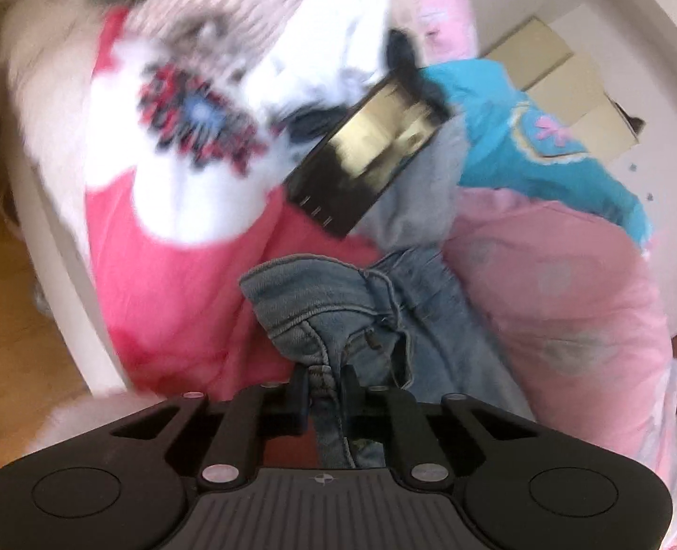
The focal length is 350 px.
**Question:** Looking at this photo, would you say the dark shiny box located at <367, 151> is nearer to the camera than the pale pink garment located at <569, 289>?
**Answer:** yes

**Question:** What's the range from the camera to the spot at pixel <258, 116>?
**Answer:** approx. 29.7 cm

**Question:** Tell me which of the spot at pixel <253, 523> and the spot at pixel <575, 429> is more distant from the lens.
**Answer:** the spot at pixel <575, 429>

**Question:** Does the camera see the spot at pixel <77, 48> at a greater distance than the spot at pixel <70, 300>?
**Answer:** no

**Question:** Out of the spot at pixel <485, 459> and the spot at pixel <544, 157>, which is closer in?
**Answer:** the spot at pixel <485, 459>

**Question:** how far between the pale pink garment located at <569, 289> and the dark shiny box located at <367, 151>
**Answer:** approx. 29.7 cm

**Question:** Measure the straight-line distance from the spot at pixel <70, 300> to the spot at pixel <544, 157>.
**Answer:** approx. 59.5 cm

